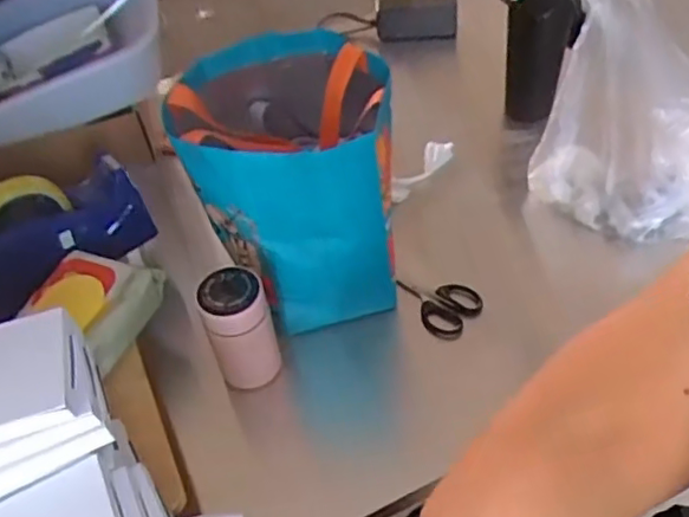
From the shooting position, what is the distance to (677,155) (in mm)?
772

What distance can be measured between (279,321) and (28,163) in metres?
0.41

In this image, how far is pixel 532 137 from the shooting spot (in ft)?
3.27

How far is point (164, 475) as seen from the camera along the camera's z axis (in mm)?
641

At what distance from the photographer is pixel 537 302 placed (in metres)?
0.78

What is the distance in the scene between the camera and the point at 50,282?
72.3 cm

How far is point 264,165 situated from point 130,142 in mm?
353

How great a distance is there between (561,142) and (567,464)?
0.59m

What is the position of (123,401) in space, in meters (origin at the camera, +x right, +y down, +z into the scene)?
(-0.215, 0.139, 0.682)

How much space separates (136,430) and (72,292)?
0.15m

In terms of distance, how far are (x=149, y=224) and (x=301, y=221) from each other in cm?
23.2

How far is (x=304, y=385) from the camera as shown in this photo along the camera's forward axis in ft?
2.53

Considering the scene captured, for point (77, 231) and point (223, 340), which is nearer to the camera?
point (223, 340)

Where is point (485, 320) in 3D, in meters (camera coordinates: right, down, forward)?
(0.157, 0.069, 0.784)

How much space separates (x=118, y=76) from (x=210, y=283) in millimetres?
348

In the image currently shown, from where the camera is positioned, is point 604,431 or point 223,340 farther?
point 223,340

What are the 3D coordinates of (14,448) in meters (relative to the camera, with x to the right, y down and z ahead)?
(-0.225, 0.130, 0.478)

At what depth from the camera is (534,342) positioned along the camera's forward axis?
2.616 ft

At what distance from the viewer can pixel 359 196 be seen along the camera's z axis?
2.144ft

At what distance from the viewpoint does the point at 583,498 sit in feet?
1.13

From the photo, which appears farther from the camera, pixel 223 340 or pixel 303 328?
pixel 303 328

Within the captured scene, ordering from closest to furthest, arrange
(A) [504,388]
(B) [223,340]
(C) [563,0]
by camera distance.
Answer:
(B) [223,340]
(A) [504,388]
(C) [563,0]

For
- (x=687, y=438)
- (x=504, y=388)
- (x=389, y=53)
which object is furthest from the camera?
(x=389, y=53)
